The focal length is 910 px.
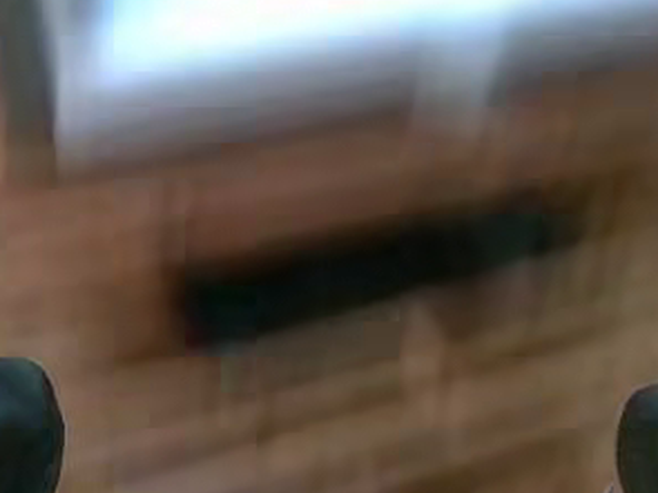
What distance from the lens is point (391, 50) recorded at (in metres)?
0.431

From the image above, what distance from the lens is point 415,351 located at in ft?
1.855

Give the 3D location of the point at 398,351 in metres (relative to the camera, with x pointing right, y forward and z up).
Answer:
(0.041, 0.558, -0.065)

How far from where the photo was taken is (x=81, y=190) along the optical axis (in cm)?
37.8

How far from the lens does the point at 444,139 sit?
0.441 m

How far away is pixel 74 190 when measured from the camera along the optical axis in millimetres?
378

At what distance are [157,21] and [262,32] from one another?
46 millimetres

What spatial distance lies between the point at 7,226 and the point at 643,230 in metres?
0.446

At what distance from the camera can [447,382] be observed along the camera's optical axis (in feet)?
1.914

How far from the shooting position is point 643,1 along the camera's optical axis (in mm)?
484

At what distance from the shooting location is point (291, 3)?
40.9 centimetres

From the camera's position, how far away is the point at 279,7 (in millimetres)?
406

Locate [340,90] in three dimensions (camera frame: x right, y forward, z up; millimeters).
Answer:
(4, 429, 71)

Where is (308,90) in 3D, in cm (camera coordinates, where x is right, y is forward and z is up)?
(-1.0, 42.3, 7.0)
